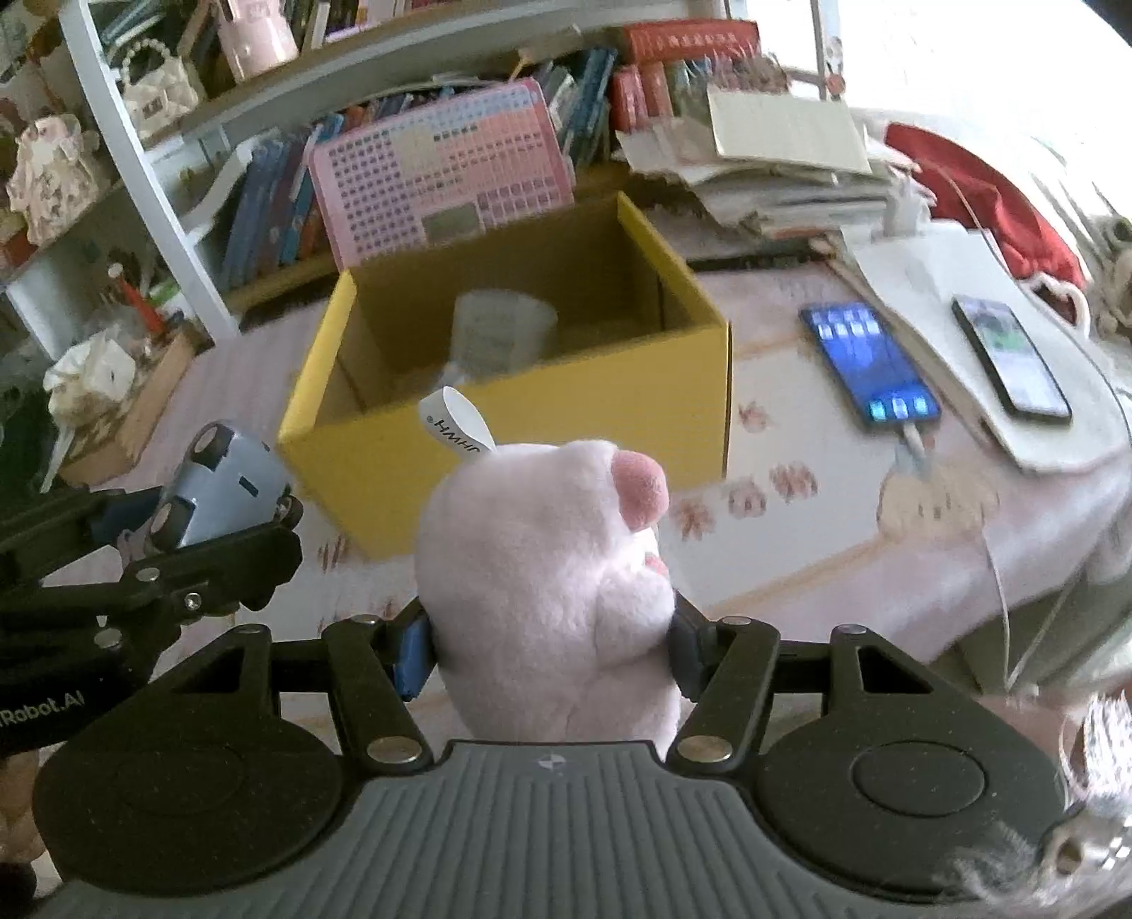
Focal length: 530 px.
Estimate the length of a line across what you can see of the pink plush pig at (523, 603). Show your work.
Physical size ≈ 5.4 cm
Opposite edges: (426, 609), (674, 595)
Size in the image = sqrt((674 - 426)^2 + (609 - 595)^2) = 248 px
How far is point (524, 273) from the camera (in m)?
0.41
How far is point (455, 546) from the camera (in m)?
0.11
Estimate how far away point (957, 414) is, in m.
0.30
